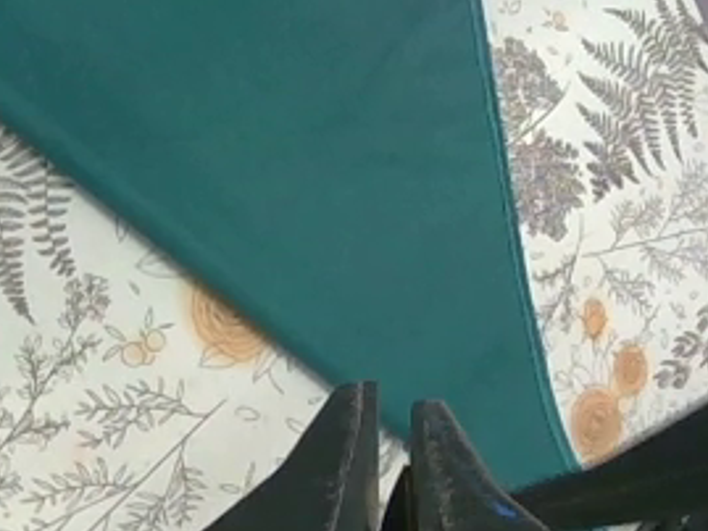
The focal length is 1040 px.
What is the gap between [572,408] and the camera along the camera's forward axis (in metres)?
0.530

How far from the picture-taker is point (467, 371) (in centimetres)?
48.5

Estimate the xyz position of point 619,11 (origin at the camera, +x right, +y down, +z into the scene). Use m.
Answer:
(0.151, -0.144, 0.582)

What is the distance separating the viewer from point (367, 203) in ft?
1.516

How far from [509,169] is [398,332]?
0.110 metres

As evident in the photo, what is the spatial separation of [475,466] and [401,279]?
35.7 centimetres

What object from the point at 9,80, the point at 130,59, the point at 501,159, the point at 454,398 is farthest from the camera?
the point at 501,159

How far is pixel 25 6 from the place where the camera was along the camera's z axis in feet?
1.257

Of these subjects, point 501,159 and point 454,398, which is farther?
point 501,159

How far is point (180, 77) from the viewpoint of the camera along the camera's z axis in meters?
0.416

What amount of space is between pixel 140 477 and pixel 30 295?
7.9 cm

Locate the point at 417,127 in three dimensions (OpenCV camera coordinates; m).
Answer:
(0.030, -0.064, 0.484)

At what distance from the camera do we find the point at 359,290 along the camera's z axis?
453 mm

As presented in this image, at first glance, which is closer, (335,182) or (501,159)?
(335,182)

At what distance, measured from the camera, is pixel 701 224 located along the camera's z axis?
60.7 centimetres

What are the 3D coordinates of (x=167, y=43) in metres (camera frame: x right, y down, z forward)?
(-0.073, -0.088, 0.414)

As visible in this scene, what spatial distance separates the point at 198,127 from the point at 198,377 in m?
0.100

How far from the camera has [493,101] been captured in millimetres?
514

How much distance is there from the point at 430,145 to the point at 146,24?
0.476 feet

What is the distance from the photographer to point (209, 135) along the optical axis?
42.0 centimetres

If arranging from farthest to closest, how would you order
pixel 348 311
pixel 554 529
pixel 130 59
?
pixel 348 311, pixel 130 59, pixel 554 529

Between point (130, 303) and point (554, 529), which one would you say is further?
point (130, 303)

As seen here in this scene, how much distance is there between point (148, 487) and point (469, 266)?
0.187 m
